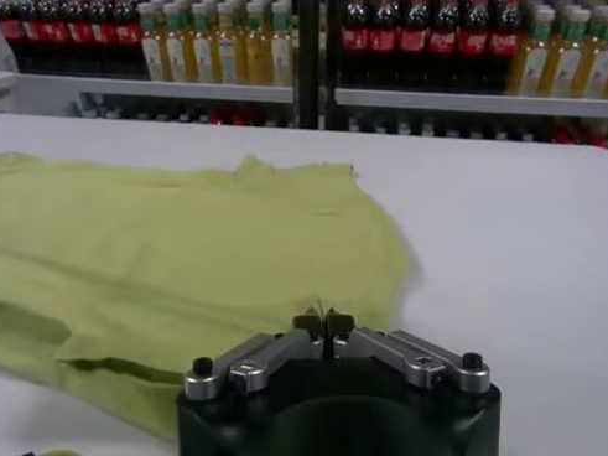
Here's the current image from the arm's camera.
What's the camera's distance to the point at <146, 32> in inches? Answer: Its depth is about 44.1 in.
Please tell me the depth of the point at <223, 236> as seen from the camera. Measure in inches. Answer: That's 15.7 in.
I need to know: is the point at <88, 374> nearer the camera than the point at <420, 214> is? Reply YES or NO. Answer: YES.
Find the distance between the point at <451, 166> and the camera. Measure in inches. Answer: I'd estimate 20.7 in.
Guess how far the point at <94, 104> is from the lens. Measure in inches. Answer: About 56.0 in from the camera.
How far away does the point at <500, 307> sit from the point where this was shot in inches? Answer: I'd say 12.5 in.
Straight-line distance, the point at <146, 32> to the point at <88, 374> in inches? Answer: Close to 43.2 in.
